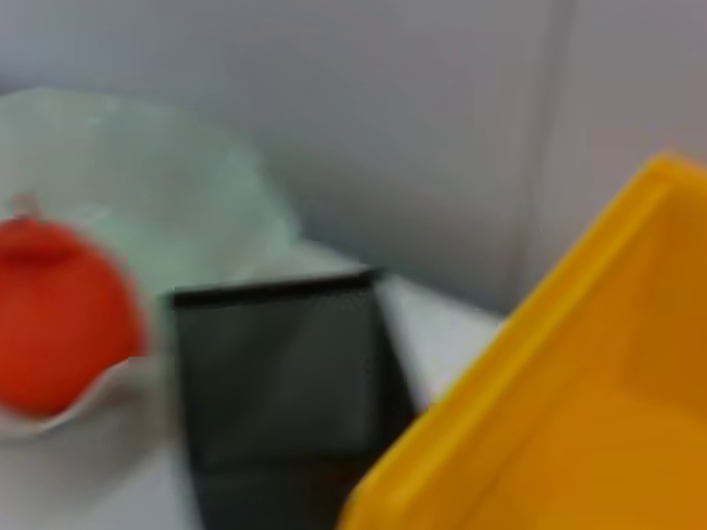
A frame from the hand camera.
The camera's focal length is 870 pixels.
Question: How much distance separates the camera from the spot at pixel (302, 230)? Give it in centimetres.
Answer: 49.1 centimetres

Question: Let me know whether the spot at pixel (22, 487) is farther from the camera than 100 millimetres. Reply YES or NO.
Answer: YES

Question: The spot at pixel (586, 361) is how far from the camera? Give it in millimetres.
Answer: 328 millimetres

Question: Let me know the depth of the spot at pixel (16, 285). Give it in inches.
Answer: 13.6 inches

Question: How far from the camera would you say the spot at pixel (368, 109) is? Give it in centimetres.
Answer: 41.5 centimetres

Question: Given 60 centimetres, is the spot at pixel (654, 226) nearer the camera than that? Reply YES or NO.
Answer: YES

